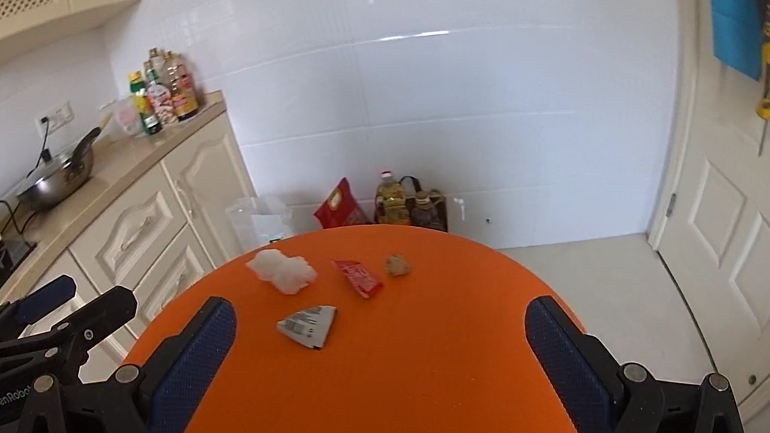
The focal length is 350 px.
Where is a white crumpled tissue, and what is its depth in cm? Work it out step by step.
Pixel: (284, 270)
Edge pixels: (256, 252), (307, 285)
Apparent size = sqrt((307 - 256)^2 + (285 - 252)^2) = 61 px
Physical size ≈ 8.0 cm
Distance = focal length * physical size / apparent size = 350 * 8.0 / 61 = 45.9 cm
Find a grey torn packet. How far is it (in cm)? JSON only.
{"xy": [310, 324], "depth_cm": 36.8}
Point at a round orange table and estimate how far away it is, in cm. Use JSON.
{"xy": [386, 420], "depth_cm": 27.4}
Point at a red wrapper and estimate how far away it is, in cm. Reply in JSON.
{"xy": [358, 277], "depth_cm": 42.8}
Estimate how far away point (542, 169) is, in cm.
122.3
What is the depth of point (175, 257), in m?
0.936
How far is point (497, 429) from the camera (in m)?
0.246
